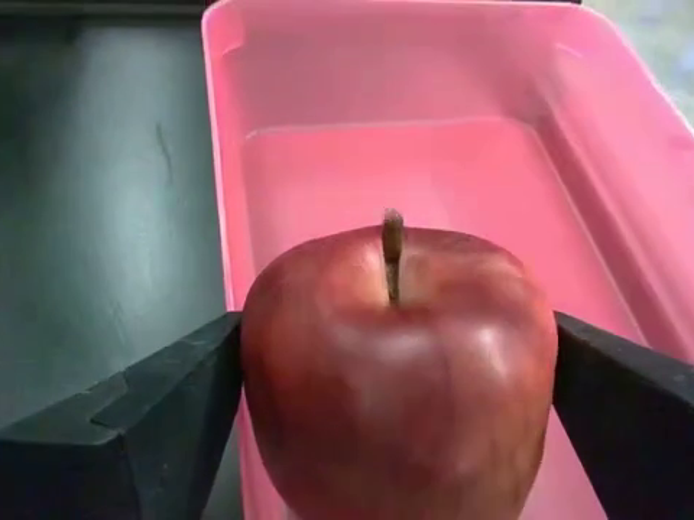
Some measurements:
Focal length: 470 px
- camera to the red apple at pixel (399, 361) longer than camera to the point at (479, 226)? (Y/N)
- N
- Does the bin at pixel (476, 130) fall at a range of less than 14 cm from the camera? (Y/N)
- N
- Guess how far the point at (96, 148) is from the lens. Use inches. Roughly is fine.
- 9 in
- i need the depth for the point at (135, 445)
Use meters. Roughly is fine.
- 0.06 m
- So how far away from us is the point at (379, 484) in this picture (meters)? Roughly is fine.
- 0.08 m
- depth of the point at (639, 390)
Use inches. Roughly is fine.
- 3 in
